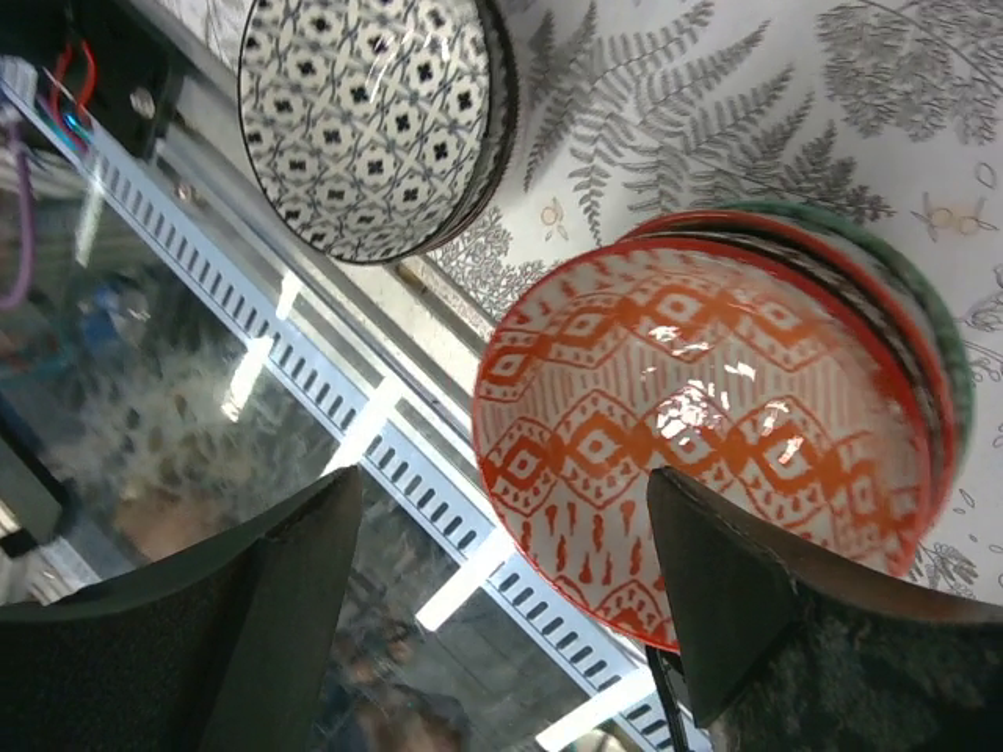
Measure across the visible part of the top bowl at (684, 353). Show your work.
True size ≈ 11.6 cm
Opposite edges: (491, 497), (895, 362)
Size in the image = √((895 - 491)² + (497 - 362)²) = 426 px
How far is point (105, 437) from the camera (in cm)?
48.1
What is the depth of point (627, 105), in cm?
25.0
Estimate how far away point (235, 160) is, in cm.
34.4
